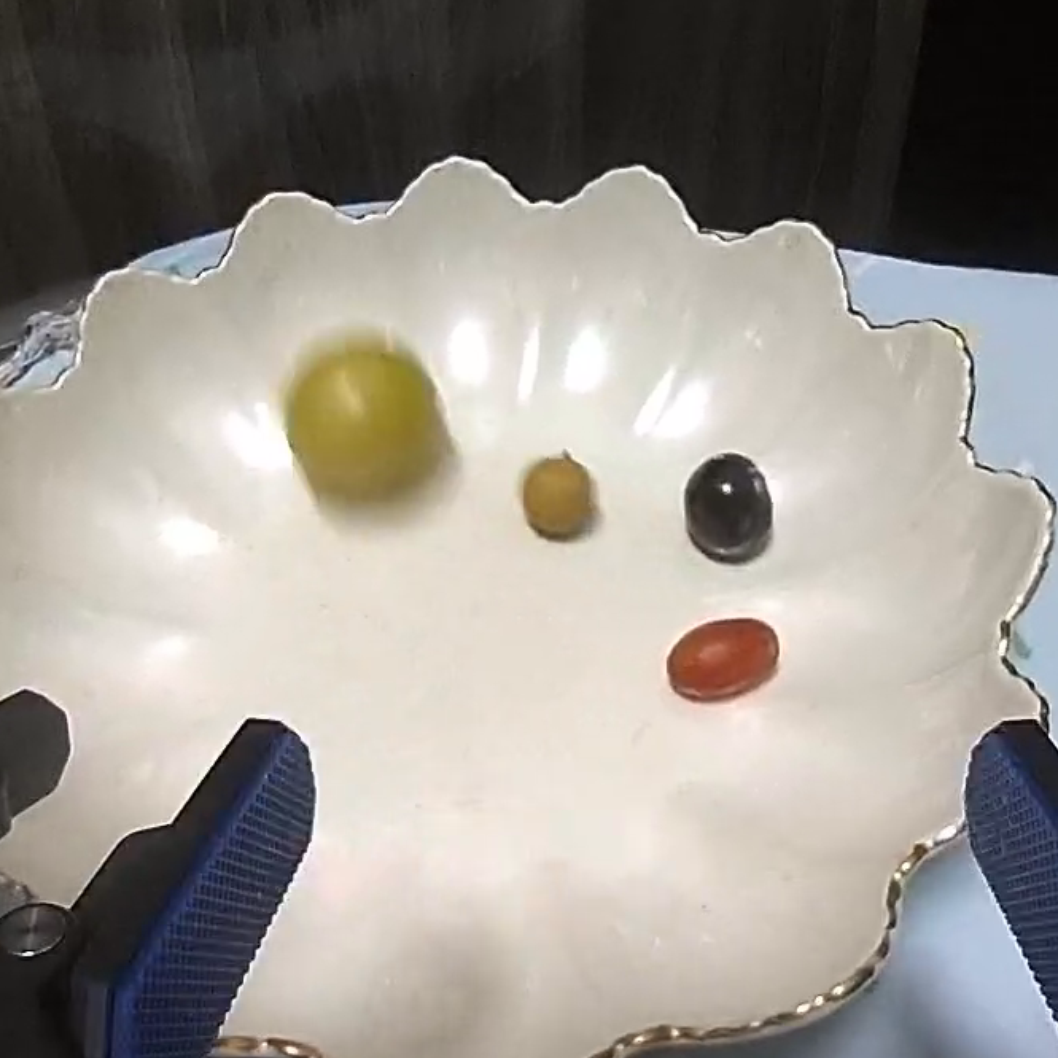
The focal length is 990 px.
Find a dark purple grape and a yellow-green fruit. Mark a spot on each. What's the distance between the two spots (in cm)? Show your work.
Dark purple grape: pixel (732, 508), depth ≈ 27.3 cm
Yellow-green fruit: pixel (368, 422), depth ≈ 28.0 cm
Difference across the image ≈ 10.8 cm
Depth difference = 28.0 − 27.3 = 0.7 cm
Straight-line distance = √(difference across the image² + depth difference²) = √(10.8² + 0.7²) = 10.8 cm
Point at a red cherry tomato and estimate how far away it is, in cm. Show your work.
Location: (724, 654)
Edge pixels: (667, 678), (779, 641)
Size in pixels = √((779 − 667)² + (678 − 641)²) = 118 px
Physical size ≈ 3.0 cm
Distance = focal length × physical size / size in pixels = 990 × 3.0 / 118 = 25.2 cm
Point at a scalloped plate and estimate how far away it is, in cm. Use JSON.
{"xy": [115, 715], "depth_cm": 22.7}
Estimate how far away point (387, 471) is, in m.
0.288
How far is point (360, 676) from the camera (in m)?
0.253
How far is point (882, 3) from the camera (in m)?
0.591
